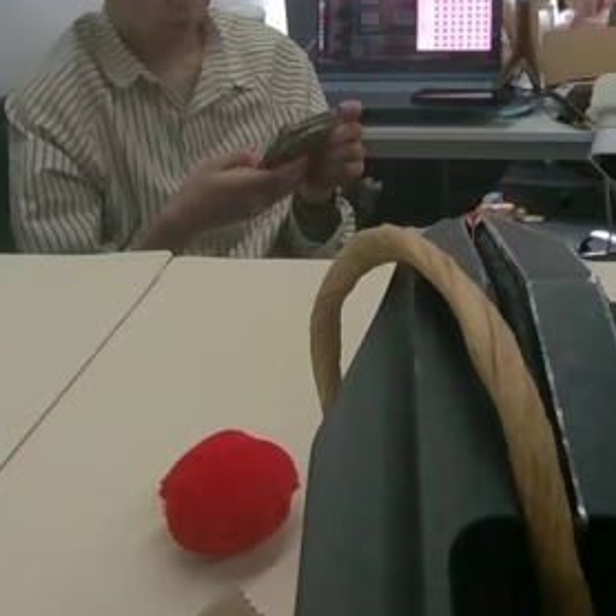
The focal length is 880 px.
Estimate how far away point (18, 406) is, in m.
0.546
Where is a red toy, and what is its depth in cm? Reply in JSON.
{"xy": [229, 488], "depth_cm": 41.3}
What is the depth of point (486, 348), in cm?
6.6
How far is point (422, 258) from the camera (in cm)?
7.7
